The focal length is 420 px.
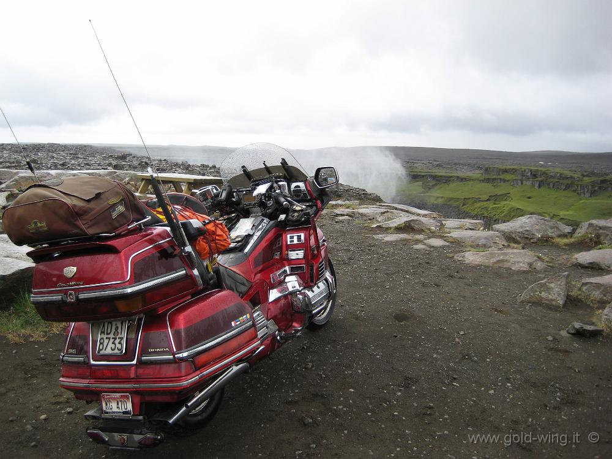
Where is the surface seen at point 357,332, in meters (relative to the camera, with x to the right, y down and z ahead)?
(0.58, 1.16, 4.80)

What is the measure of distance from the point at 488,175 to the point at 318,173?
1957 inches

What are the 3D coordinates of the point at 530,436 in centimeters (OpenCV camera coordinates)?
(158, 145, 298)

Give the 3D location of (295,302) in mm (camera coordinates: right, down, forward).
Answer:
(-98, 660, 3865)

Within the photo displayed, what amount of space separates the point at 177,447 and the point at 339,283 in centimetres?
398

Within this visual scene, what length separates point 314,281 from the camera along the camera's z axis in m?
4.39

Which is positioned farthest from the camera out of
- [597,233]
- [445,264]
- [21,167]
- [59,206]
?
[21,167]

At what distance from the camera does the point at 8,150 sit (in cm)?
2950

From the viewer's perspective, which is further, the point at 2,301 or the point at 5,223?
the point at 2,301

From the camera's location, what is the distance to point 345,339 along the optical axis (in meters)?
4.62

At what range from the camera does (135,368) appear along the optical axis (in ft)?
7.38

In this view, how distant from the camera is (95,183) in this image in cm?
224

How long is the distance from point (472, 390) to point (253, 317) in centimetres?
205

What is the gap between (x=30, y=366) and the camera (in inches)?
158

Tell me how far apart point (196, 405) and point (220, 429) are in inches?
37.4

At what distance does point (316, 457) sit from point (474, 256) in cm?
594

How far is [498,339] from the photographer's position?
178 inches

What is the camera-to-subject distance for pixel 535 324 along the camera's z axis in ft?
15.9

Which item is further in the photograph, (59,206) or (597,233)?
(597,233)

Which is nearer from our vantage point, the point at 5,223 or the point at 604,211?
the point at 5,223

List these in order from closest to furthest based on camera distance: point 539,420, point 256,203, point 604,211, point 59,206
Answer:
point 59,206 < point 539,420 < point 256,203 < point 604,211

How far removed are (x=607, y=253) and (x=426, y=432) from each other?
248 inches

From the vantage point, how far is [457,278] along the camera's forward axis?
6777 millimetres
